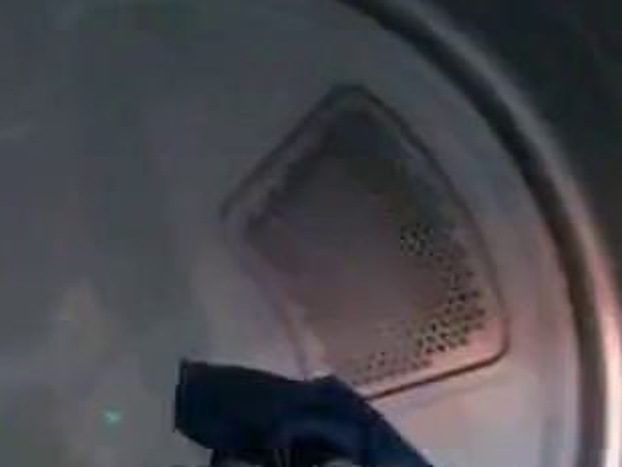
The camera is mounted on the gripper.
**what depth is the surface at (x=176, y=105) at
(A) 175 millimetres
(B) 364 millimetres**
(B)

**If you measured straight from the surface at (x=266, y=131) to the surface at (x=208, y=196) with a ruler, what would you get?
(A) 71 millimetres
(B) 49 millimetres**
(B)

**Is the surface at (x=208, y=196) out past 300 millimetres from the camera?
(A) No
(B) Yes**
(B)

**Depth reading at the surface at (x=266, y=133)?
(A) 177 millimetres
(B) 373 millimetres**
(B)

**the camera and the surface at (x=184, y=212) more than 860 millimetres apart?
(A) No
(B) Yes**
(A)

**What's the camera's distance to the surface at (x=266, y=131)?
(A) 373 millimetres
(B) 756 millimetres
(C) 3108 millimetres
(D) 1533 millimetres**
(A)

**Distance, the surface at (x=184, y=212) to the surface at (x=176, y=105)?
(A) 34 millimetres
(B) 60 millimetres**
(B)

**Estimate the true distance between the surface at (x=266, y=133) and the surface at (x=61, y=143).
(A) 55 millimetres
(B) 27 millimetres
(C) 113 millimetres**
(C)

